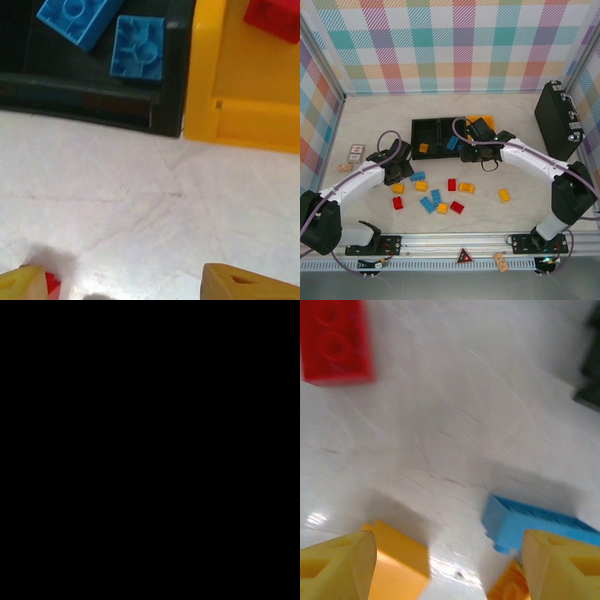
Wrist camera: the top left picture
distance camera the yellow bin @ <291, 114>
The yellow bin @ <291, 114> sits about 5.9 inches away.
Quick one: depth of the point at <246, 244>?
7.7 inches, roughly.
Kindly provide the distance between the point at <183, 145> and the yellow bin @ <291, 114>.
The distance is about 2.7 inches.
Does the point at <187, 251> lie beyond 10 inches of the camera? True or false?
false
